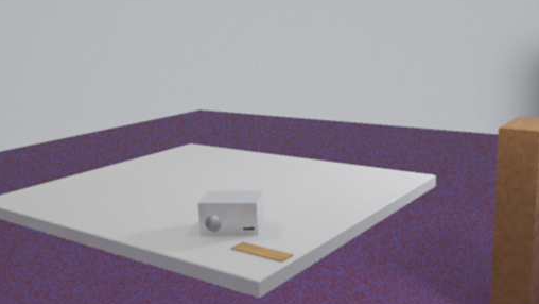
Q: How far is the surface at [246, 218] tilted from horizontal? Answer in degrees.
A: 90
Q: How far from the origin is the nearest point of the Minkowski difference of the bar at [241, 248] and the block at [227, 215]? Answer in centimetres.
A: 4
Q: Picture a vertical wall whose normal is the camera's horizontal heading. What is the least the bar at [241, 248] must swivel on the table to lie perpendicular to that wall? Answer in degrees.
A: 52
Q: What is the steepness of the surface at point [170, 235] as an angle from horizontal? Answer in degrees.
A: 0
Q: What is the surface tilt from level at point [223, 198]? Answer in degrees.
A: 1
